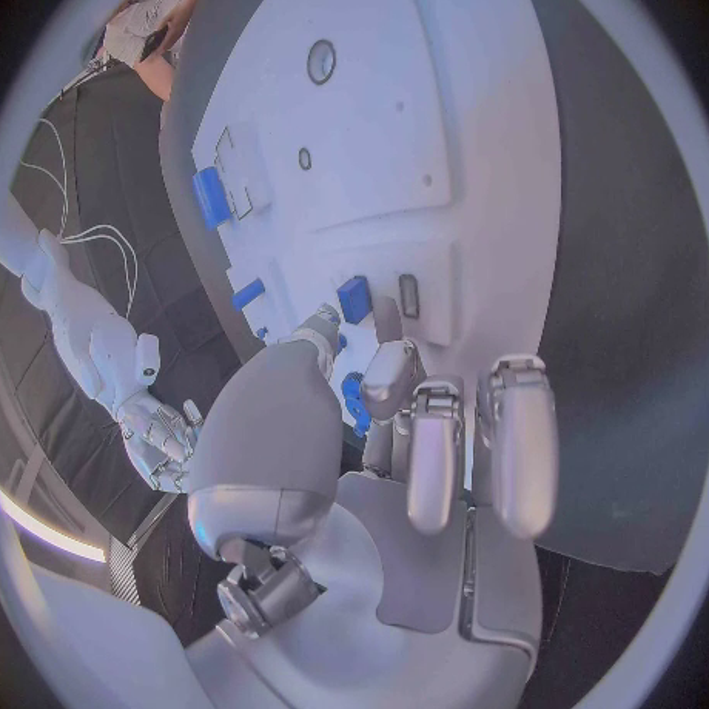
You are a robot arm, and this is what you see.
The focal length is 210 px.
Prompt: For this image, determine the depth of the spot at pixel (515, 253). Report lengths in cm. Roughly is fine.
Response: 8 centimetres, roughly.

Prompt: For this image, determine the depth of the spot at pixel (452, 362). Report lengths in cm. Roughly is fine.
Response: 13 centimetres, roughly.

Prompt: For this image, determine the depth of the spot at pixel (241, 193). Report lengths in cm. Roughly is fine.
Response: 15 centimetres, roughly.

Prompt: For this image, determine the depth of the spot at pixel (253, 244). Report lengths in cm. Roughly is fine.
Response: 22 centimetres, roughly.

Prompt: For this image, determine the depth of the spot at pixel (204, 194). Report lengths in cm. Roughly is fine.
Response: 18 centimetres, roughly.

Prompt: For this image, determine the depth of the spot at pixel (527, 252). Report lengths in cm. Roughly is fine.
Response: 7 centimetres, roughly.

